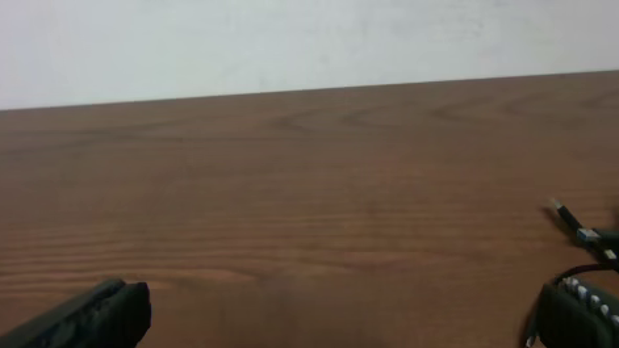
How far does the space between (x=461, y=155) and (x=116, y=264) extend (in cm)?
33.8

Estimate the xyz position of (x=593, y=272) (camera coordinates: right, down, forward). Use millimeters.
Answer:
(209, 73, 298)

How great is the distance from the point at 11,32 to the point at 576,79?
2.537 feet

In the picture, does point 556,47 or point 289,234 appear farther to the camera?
point 556,47

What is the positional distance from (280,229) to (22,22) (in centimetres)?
46.7

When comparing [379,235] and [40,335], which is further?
[379,235]

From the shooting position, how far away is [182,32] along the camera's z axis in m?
0.57

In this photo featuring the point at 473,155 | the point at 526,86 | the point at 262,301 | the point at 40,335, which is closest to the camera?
the point at 40,335

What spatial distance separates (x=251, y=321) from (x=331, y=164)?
0.20 meters

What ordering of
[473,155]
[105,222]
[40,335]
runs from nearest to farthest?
[40,335] → [105,222] → [473,155]

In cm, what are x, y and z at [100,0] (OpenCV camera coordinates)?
(-26.4, -22.2, 55.6)

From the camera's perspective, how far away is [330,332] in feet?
0.93

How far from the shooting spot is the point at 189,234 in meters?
0.38

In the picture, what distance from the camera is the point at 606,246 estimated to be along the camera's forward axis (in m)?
0.30

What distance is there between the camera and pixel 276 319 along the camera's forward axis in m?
0.30

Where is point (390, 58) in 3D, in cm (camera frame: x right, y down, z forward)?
(11.5, -16.2, 58.5)

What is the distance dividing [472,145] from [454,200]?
0.342 feet

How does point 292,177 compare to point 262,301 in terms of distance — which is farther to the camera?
point 292,177

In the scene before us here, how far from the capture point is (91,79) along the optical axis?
61.2 centimetres

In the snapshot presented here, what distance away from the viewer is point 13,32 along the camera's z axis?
0.58 metres

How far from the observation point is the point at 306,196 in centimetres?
40.7

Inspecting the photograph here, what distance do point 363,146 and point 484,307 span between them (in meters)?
0.23

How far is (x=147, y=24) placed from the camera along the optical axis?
57.0 cm
